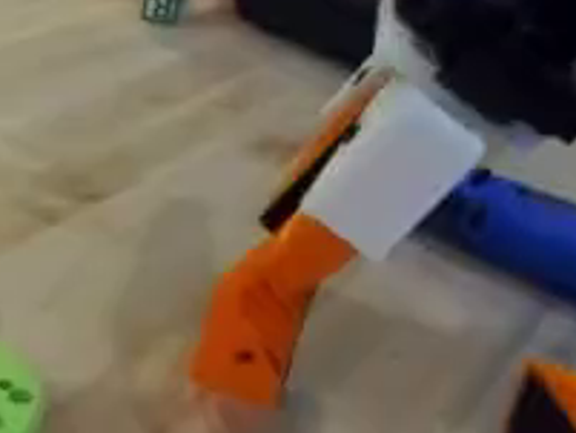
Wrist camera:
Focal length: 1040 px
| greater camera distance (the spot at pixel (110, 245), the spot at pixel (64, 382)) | The spot at pixel (110, 245) |
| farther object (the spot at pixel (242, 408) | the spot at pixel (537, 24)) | The spot at pixel (242, 408) |
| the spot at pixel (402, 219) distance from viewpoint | 378 millimeters |
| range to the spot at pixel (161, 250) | 556 millimeters |
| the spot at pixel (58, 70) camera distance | 730 millimeters |
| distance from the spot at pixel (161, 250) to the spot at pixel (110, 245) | 28 millimeters |
